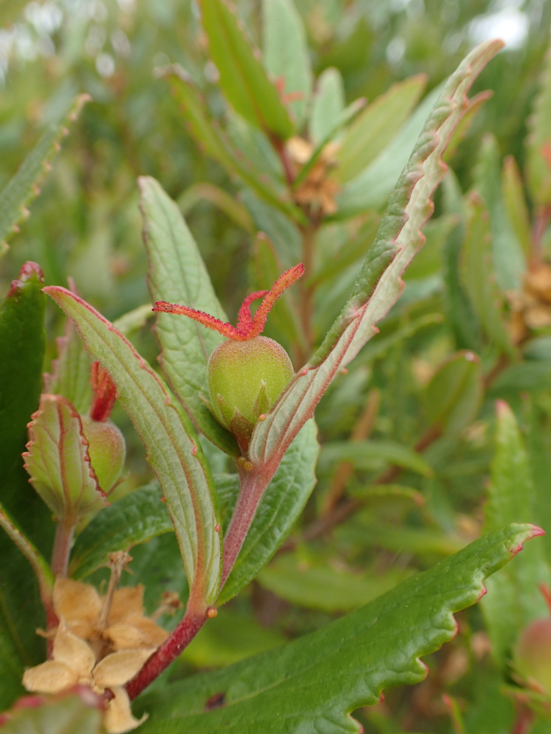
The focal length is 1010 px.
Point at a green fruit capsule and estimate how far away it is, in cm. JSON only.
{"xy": [247, 382], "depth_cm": 9.2}
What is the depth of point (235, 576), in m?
0.10
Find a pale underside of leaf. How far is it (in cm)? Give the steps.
Position in the image: (158, 442)
Edges: (63, 289), (217, 590)
Span in pixels = √((217 − 63)² + (590 − 289)²) = 338 px
Real span ≈ 3.1 cm
Distance = focal length × real span / span in pixels = 1010 × 3.1 / 338 = 9.3 cm
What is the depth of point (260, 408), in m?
0.09
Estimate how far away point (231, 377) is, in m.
0.09
